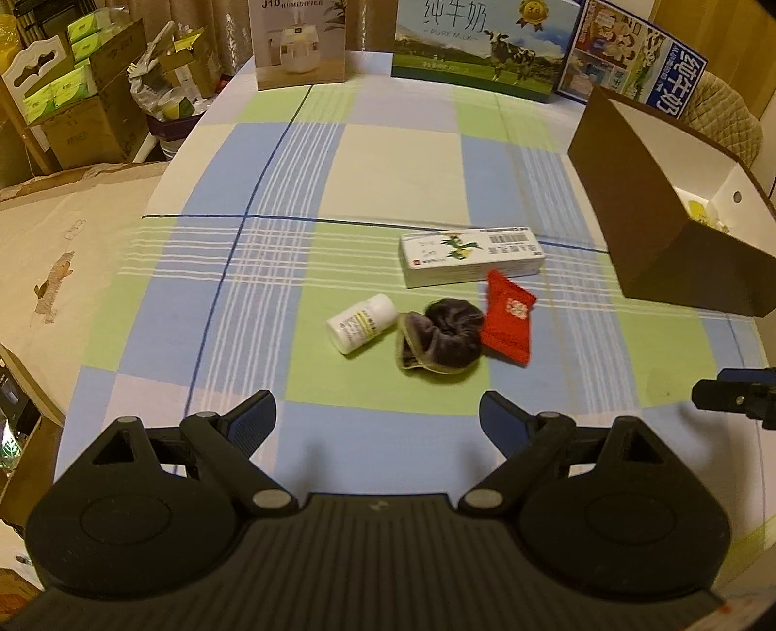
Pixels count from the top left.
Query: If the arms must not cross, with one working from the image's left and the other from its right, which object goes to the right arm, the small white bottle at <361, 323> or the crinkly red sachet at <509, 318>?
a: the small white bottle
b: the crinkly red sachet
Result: b
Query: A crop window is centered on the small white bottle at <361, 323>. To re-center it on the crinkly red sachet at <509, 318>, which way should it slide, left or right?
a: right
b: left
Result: a
